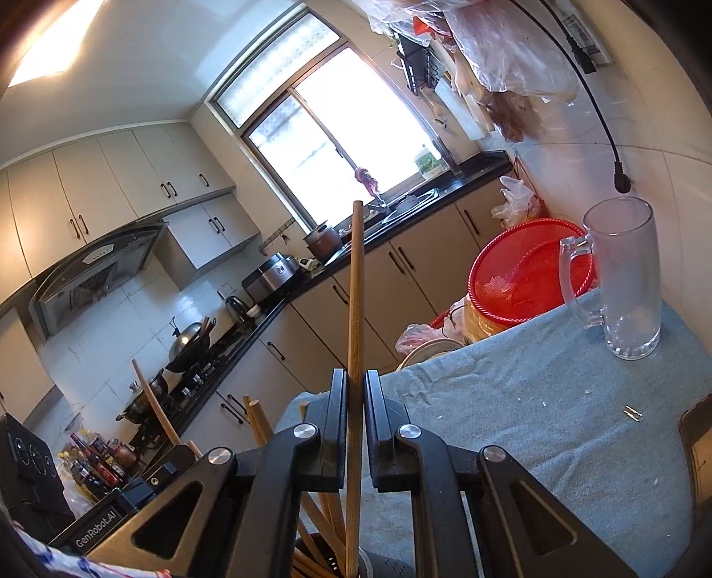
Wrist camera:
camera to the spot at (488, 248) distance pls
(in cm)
The spot at (488, 248) sits about 64.3 cm away.
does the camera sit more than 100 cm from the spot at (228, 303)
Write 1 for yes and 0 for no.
1
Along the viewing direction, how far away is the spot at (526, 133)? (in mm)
Roughly 546 mm from the viewpoint.
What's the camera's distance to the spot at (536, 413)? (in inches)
The camera is 8.5 in from the spot at (536, 413).
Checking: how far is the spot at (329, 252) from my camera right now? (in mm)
The camera is 1760 mm from the spot at (329, 252).
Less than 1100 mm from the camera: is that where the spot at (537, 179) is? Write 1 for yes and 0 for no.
1
